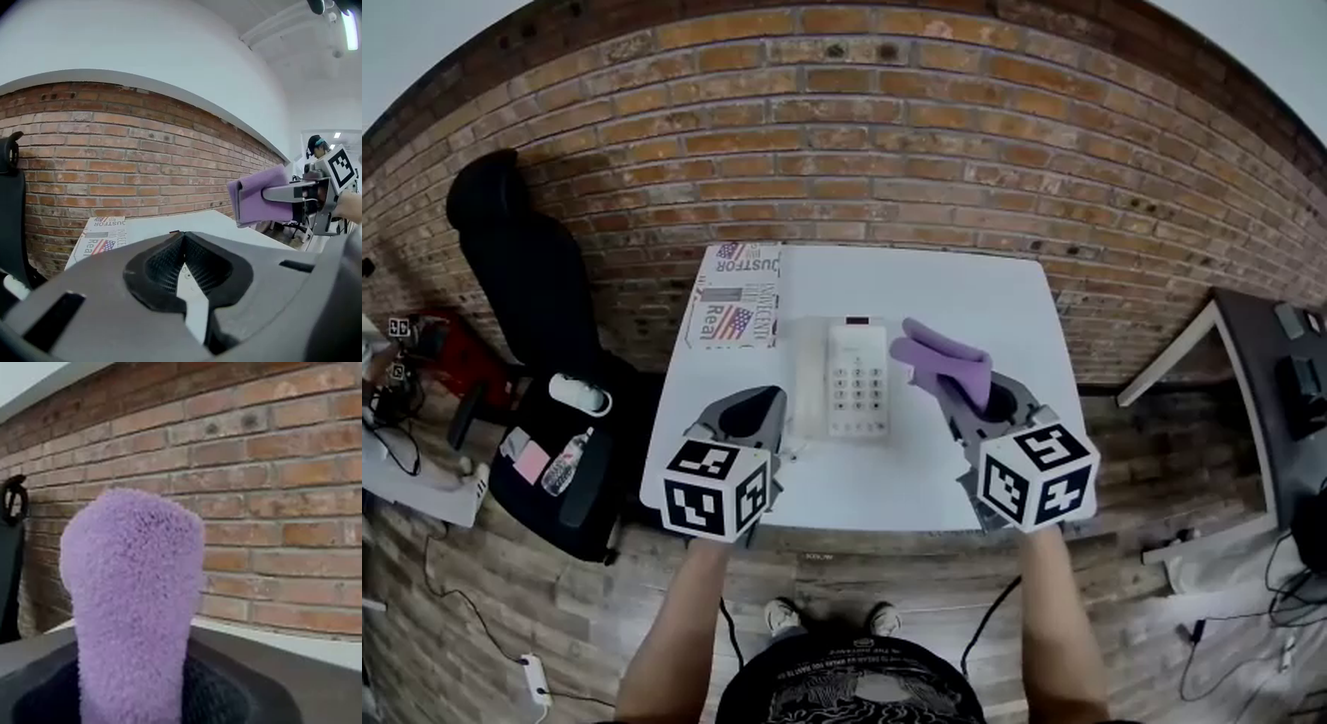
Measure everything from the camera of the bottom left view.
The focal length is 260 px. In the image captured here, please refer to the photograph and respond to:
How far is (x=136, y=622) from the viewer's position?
70 millimetres

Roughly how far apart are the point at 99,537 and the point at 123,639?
30mm

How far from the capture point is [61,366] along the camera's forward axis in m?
0.55

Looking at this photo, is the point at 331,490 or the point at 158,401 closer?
the point at 331,490

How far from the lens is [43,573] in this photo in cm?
98.1

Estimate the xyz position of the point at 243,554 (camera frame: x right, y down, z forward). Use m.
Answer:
(0.136, 0.028, 0.582)

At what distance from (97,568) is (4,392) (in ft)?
3.41

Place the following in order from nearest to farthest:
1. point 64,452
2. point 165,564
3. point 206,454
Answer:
point 165,564 → point 206,454 → point 64,452

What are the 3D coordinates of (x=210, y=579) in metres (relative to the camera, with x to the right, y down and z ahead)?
(0.070, 0.086, 0.632)

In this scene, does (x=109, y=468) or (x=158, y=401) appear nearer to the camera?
(x=158, y=401)

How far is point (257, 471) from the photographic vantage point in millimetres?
530

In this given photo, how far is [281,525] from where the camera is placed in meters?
0.53

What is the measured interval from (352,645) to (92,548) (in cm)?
59.0

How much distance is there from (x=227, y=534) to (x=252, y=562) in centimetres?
8.0

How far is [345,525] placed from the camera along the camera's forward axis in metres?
0.47

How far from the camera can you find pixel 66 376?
0.61m

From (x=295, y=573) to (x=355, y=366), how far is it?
1.389 feet

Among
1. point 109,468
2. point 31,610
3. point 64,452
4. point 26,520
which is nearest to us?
point 109,468

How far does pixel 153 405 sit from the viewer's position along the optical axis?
1.991 feet

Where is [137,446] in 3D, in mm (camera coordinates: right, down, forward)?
(-112, -257, 653)

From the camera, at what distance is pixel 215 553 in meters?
0.61

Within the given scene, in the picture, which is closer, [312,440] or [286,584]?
[312,440]

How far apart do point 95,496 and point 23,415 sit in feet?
1.90
